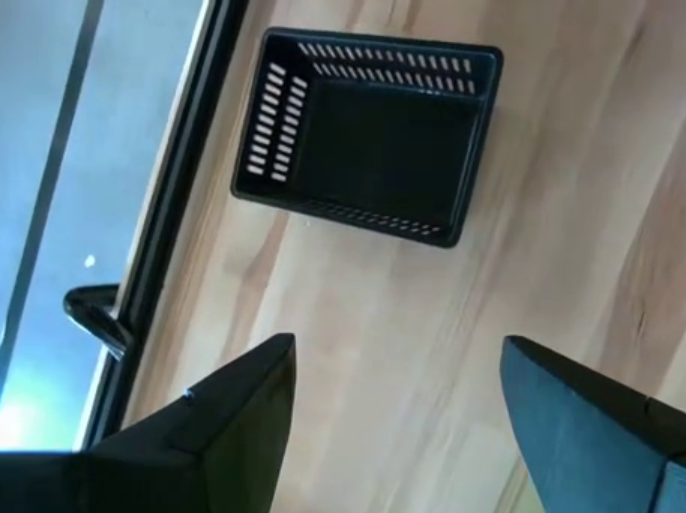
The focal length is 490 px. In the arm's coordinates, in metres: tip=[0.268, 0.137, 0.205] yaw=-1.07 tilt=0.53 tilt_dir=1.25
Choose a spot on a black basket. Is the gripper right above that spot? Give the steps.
Black basket: at (371, 105)
Going straight down, the gripper lands at: (509, 314)
Offset right in the picture: about -0.092 m
Offset up in the picture: about 0.147 m
Picture right, in the arm's axes = (cos(yaw), sin(yaw)) = (cos(-1.07), sin(-1.07)) = (0.480, -0.877)
Picture up, in the arm's axes = (-sin(yaw), cos(yaw)) = (0.877, 0.480)
Move = offset right * picture right + offset up * picture up = -0.092 * (0.480, -0.877) + 0.147 * (0.877, 0.480) = (0.085, 0.151) m
New position = tip + move = (0.268, 0.137) + (0.085, 0.151) = (0.353, 0.288) m
Length of the move = sqrt(0.085^2 + 0.151^2) = 0.173 m
Lined up (within 0.02 m)? 0.173 >= 0.02, so no
